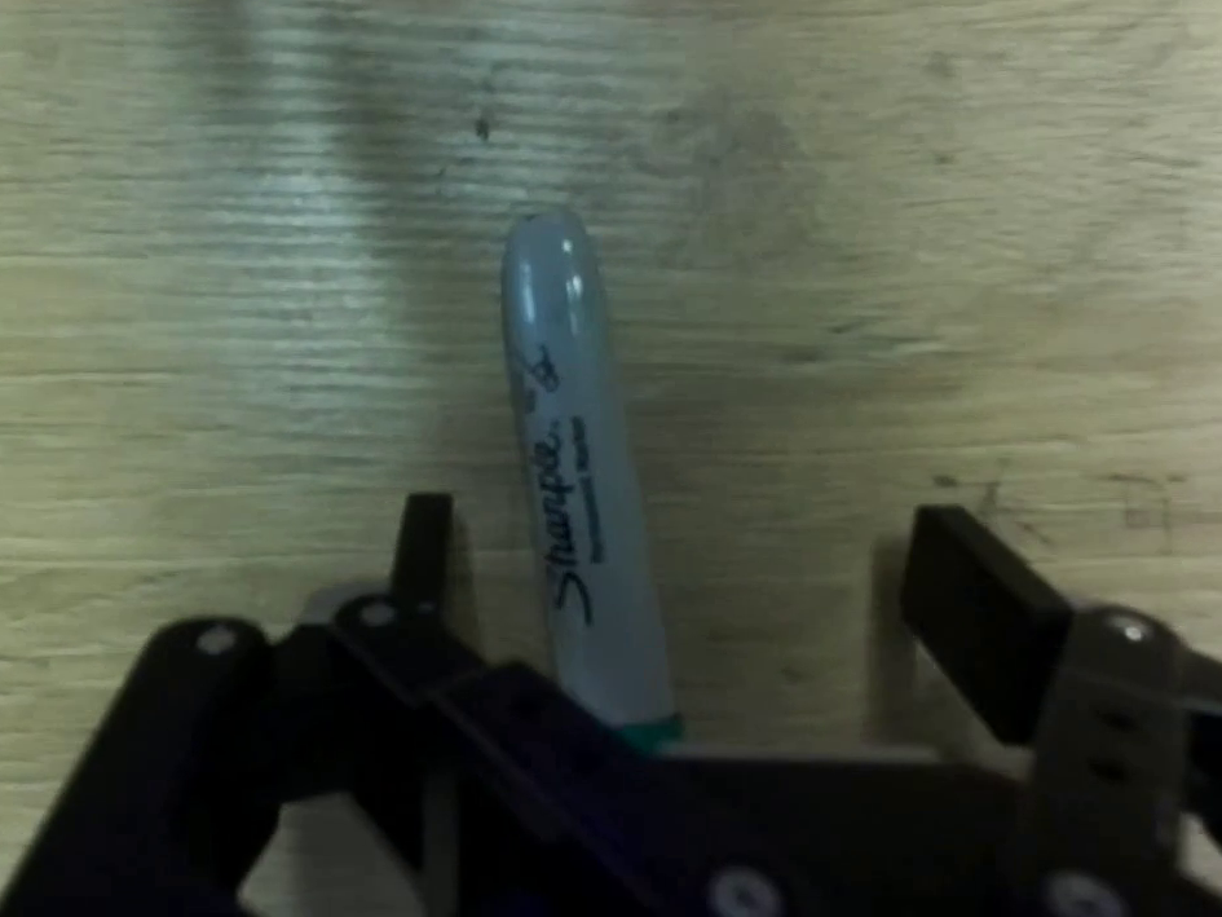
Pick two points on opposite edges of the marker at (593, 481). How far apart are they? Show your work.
Physical span ≈ 1.8 cm
Opposite edges: (534, 492), (637, 474)
Span in the image = √((637 - 534)² + (492 - 474)²) = 105 px
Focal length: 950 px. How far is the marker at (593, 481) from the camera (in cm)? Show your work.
Depth = focal length · physical span / span in the image = 950 · 1.8 / 105 = 16.3 cm
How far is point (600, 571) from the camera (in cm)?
15.6
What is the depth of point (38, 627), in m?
0.172
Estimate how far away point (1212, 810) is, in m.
0.115
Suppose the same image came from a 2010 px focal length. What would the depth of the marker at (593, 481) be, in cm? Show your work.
Depth = focal length · physical span / span in the image = 2010 · 1.8 / 105 = 34.5 cm
